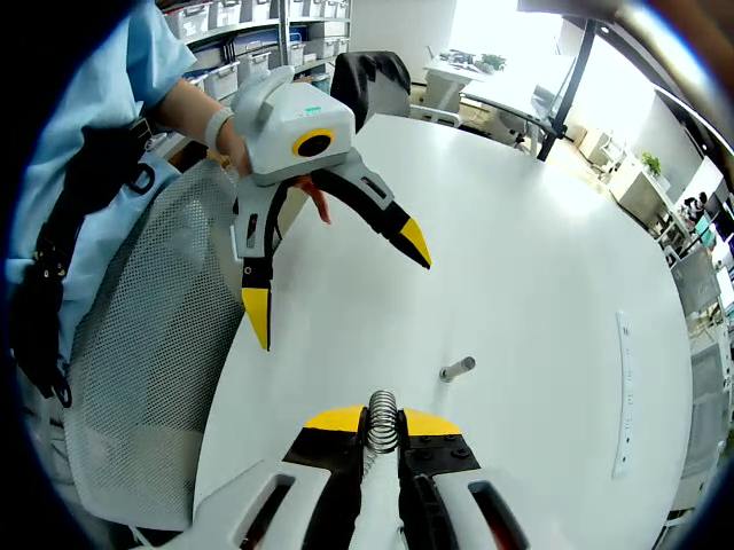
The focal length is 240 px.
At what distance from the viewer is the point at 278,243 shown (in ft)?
0.999

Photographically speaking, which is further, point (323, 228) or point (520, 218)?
point (520, 218)

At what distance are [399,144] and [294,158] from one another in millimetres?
388

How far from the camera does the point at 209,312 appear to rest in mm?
253

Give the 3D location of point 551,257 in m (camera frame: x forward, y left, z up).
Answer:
(0.319, -0.281, 0.056)

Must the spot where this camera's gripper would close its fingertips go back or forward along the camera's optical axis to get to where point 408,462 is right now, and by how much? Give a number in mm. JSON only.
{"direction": "back", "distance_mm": 61}

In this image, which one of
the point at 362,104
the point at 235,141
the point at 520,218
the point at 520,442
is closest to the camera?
the point at 235,141

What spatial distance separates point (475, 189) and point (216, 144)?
394mm

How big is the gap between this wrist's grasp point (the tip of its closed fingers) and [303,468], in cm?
7.6

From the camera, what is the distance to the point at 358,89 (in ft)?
2.284

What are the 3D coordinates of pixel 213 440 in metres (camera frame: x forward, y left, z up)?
(0.180, 0.176, -0.160)

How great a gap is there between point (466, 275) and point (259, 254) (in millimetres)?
236

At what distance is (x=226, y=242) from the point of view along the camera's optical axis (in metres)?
0.264

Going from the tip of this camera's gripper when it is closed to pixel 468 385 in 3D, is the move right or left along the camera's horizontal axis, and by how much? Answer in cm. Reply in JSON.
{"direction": "right", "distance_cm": 9.1}

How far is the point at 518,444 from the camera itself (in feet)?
0.643

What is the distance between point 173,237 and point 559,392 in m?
0.493

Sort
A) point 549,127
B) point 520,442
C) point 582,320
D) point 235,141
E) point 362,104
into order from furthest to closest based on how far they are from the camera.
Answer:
1. point 362,104
2. point 549,127
3. point 582,320
4. point 520,442
5. point 235,141

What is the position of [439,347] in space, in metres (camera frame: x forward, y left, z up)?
(0.247, -0.066, -0.059)

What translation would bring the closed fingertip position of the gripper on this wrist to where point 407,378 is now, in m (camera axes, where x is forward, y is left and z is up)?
(0.105, -0.026, -0.025)

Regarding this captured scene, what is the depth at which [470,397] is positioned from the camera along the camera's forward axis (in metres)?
0.223

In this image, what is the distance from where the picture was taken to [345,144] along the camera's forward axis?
0.146 m

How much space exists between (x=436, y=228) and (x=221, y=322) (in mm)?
318

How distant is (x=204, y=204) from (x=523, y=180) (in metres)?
0.573

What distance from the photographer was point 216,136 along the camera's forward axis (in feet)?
0.511

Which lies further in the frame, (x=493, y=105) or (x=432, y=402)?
(x=493, y=105)

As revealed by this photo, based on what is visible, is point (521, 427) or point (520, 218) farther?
point (520, 218)

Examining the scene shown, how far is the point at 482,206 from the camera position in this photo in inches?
14.06
